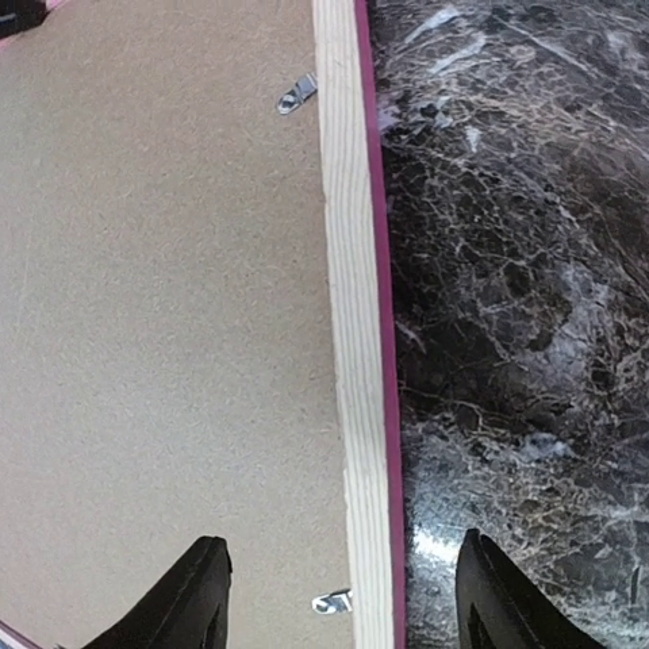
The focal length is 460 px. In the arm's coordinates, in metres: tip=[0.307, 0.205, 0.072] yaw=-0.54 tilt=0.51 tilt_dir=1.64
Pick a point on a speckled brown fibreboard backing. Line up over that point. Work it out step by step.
Speckled brown fibreboard backing: pixel (130, 264)
Spot straight below the gripper: (392, 485)
Offset right in the picture ≈ -0.105 m
Offset up in the picture ≈ 0.074 m
Picture right, in the arm's axes = (cos(yaw), sin(yaw)) = (cos(-0.54), sin(-0.54)) = (0.858, -0.514)
Picture up, in the arm's axes = (-sin(yaw), cos(yaw)) = (0.514, 0.858)
Move = offset right * picture right + offset up * picture up = -0.105 * (0.858, -0.514) + 0.074 * (0.514, 0.858) = (-0.052, 0.117) m
New position = tip + move = (0.307, 0.205) + (-0.052, 0.117) = (0.255, 0.322) m
Distance to move = sqrt((-0.052)^2 + 0.117^2) = 0.128 m
Lined up before moving (within 0.02 m)? 0.128 >= 0.02, so no
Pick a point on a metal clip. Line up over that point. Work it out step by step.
Metal clip: pixel (304, 88)
Spot straight below the gripper: (392, 485)
Offset right in the picture ≈ -0.029 m
Offset up in the picture ≈ 0.132 m
Picture right, in the arm's axes = (cos(yaw), sin(yaw)) = (cos(-0.54), sin(-0.54)) = (0.858, -0.514)
Picture up, in the arm's axes = (-sin(yaw), cos(yaw)) = (0.514, 0.858)
Move = offset right * picture right + offset up * picture up = -0.029 * (0.858, -0.514) + 0.132 * (0.514, 0.858) = (0.043, 0.128) m
New position = tip + move = (0.307, 0.205) + (0.043, 0.128) = (0.350, 0.333) m
Distance to move = sqrt(0.043^2 + 0.128^2) = 0.135 m
Lined up before moving (within 0.02 m)? 0.135 >= 0.02, so no
